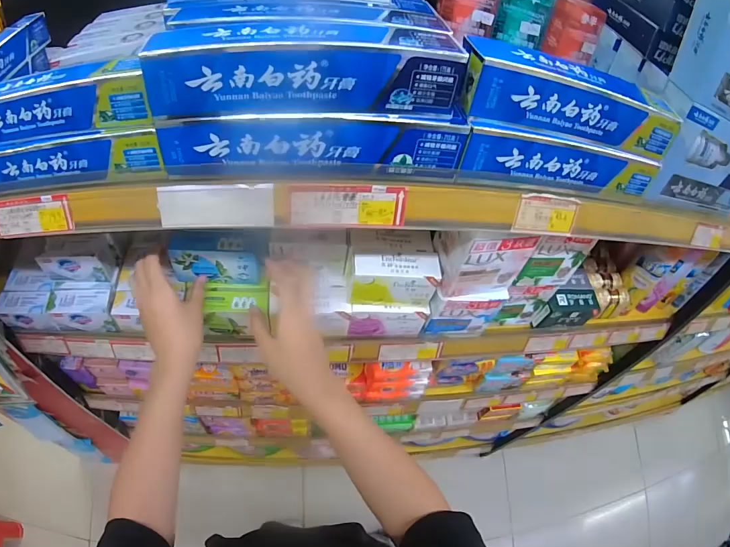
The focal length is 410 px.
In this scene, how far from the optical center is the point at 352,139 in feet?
0.96

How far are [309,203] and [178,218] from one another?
110mm

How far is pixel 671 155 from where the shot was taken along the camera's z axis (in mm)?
328

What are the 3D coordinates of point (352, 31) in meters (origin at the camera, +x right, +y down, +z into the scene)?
(-0.003, -0.163, 0.245)

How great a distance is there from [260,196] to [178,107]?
98 millimetres

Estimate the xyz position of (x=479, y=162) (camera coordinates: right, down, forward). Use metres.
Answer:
(0.095, -0.090, 0.320)

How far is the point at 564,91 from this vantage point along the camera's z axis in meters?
0.27

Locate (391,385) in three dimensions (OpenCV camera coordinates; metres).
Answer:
(0.051, 0.203, 0.738)

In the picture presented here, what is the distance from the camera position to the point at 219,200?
311mm

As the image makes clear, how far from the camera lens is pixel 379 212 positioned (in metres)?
0.34

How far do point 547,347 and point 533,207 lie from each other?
0.34 m

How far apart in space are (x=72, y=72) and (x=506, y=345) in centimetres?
63.2

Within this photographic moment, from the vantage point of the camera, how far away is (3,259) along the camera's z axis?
1.538 feet

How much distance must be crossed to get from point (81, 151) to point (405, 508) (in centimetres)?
45.7

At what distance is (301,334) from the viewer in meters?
0.41

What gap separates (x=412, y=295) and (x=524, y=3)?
34.7cm

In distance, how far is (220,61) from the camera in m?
0.23

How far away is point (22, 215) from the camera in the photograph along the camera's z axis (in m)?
0.28
